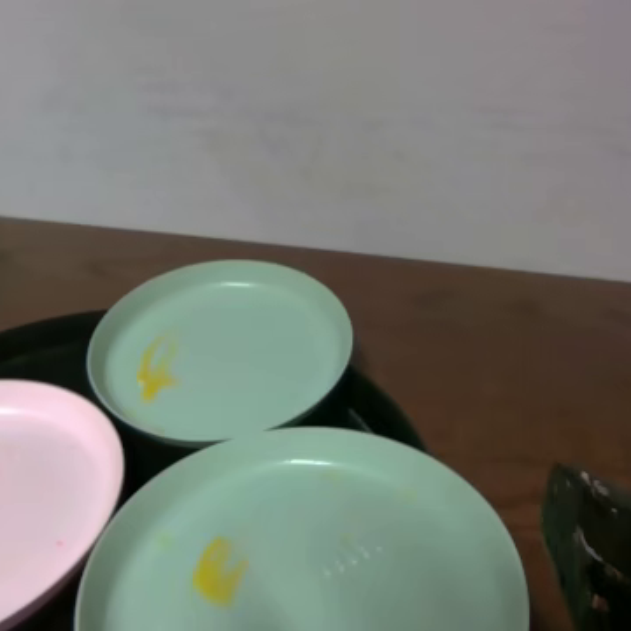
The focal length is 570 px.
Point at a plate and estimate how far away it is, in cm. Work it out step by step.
Location: (309, 528)
Opposite edges: (106, 529), (505, 529)
Apparent size = 505 - 106 = 399 px
Physical size ≈ 18.9 cm
Depth = focal length * physical size / apparent size = 570 * 18.9 / 399 = 27.0 cm
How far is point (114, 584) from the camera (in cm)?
25.4
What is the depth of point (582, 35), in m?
0.462
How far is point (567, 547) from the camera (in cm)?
8.8
